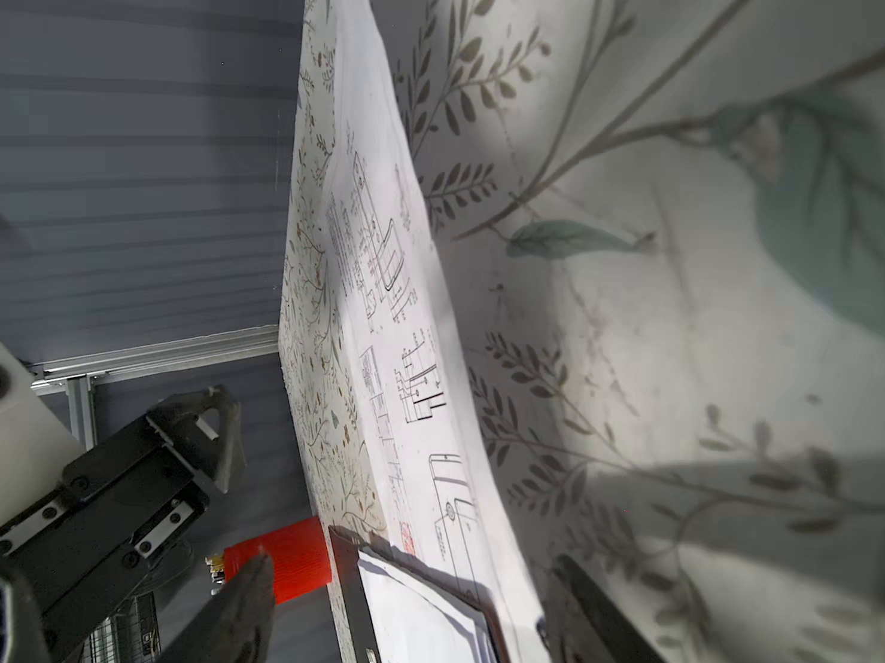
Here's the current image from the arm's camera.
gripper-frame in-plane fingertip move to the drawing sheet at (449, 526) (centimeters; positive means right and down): 2, 6
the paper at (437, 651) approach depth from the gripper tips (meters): 0.05
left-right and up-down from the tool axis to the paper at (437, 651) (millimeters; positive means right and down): 15, 129
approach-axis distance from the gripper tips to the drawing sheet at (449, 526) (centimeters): 7
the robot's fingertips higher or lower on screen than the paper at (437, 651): higher
